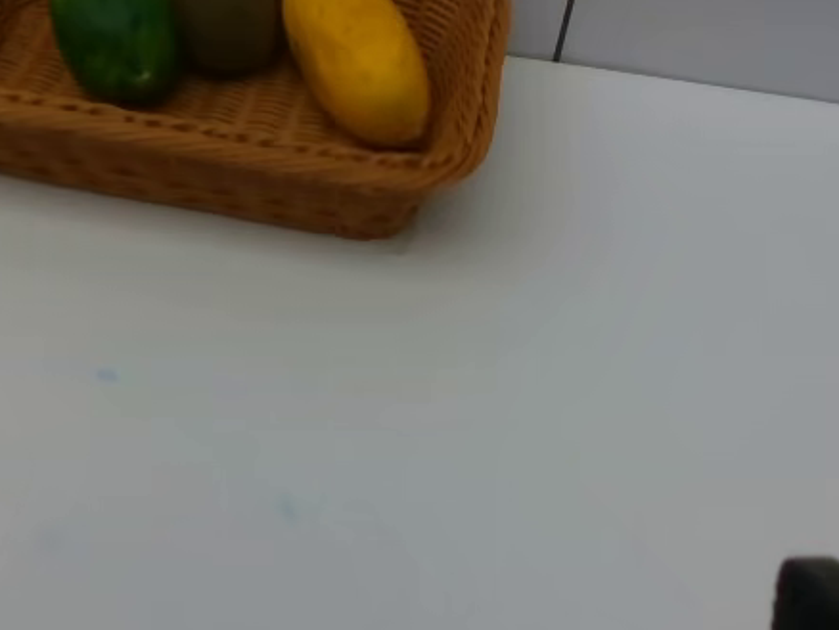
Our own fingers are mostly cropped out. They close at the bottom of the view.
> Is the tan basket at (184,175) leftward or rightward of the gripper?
I'd say left.
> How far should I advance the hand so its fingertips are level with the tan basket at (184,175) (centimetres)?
Approximately 42.9 centimetres.
